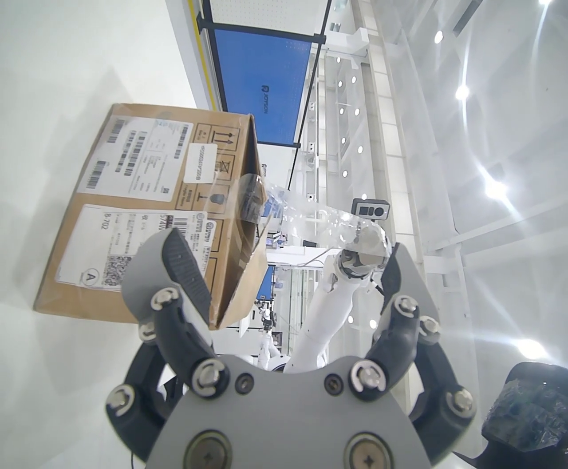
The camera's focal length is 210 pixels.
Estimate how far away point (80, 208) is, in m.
0.196
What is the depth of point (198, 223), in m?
0.203
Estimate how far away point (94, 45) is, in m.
0.197
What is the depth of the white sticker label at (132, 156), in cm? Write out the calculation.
Physical size ≈ 9.7 cm
Edges: (93, 152), (182, 162)
Size in pixels = √((182 − 93)² + (162 − 152)²) = 90 px
Depth = focal length × physical size ÷ size in pixels = 210 × 9.7 ÷ 90 = 22.6 cm
